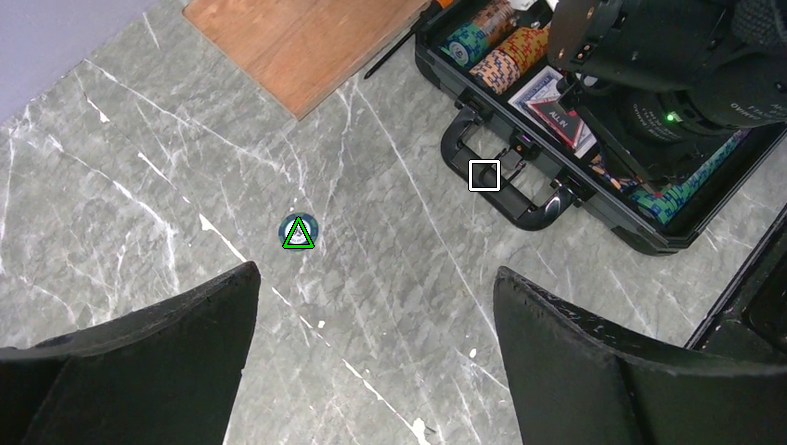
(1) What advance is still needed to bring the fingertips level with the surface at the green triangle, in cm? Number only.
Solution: 16.8
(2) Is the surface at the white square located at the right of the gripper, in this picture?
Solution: yes
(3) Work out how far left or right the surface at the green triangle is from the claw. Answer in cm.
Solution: 9.0 left
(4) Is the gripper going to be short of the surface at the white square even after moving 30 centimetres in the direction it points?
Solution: no
